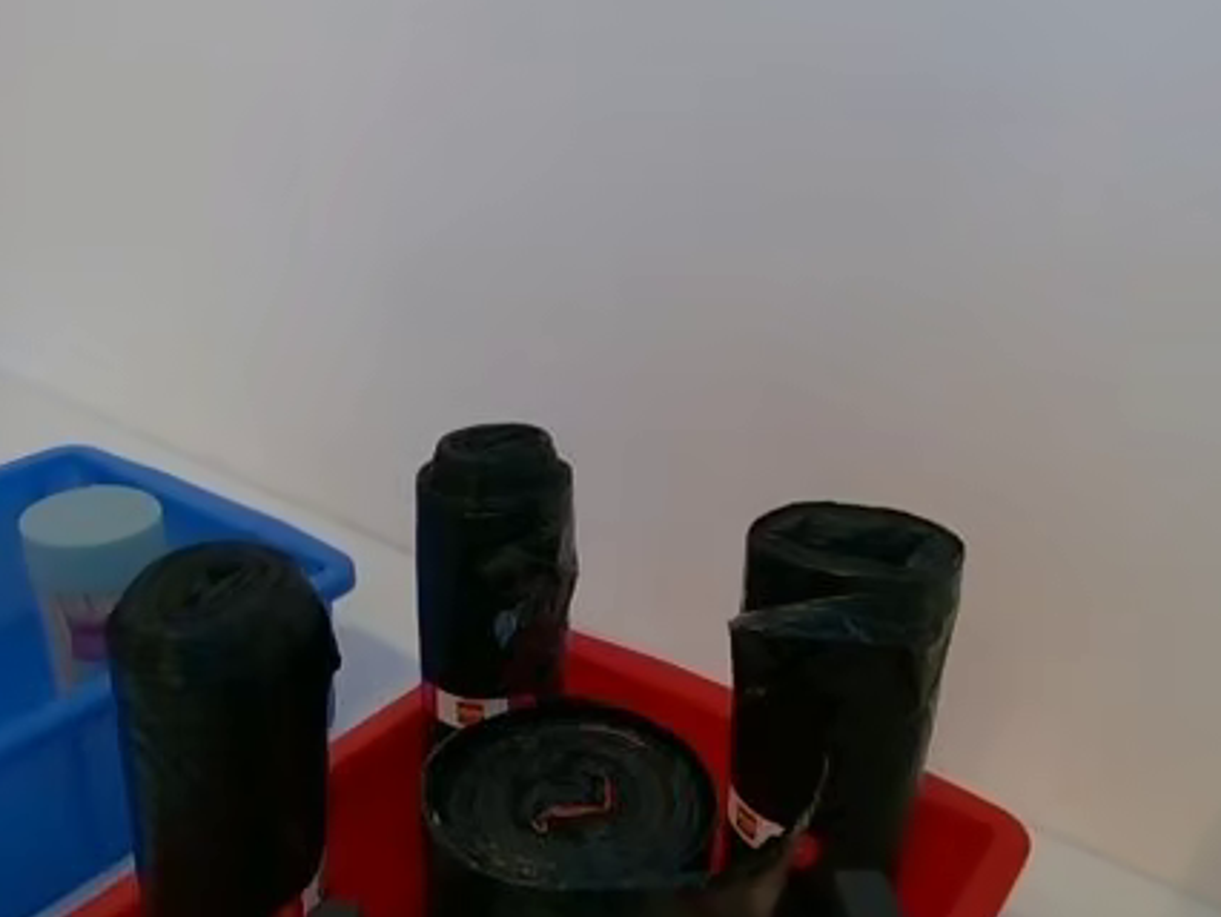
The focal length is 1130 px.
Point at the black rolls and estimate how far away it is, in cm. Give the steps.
Position in the image: (497, 571)
Opposite edges: (417, 563), (577, 563)
Span in pixels = 577 - 417 = 160 px
True span ~ 4.1 cm
Depth = focal length * true span / span in pixels = 1130 * 4.1 / 160 = 29.0 cm
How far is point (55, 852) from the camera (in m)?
0.347
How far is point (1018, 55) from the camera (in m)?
0.323
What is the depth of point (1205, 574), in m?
0.345
